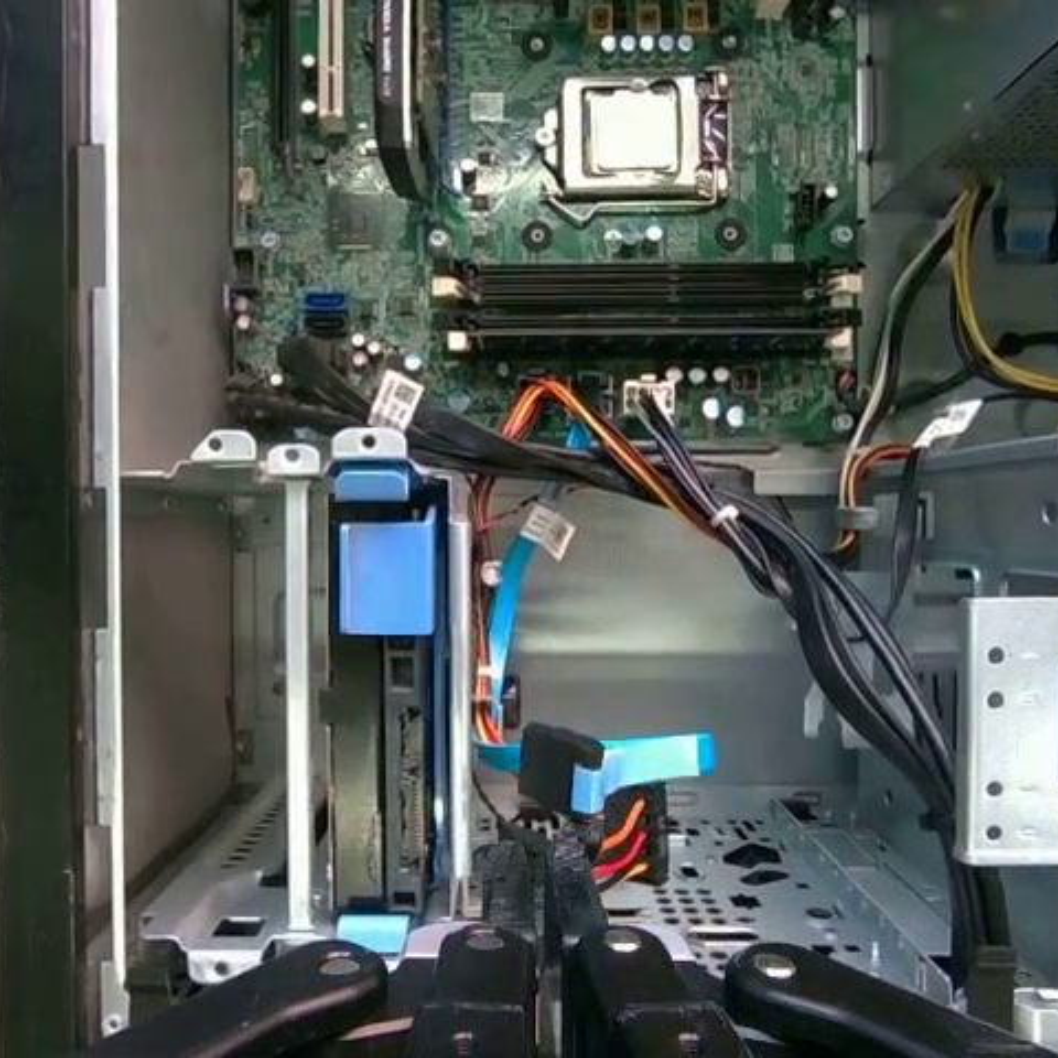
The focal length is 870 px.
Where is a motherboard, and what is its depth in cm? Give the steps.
Position in the image: (497, 192)
Edge pixels: (234, 222), (858, 222)
Size in pixels = 858 - 234 = 624 px
Physical size ≈ 24.5 cm
Distance from the camera = focal length · physical size / size in pixels = 870 · 24.5 / 624 = 34.2 cm
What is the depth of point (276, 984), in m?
0.100
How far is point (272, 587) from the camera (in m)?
0.360
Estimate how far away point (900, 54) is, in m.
0.321
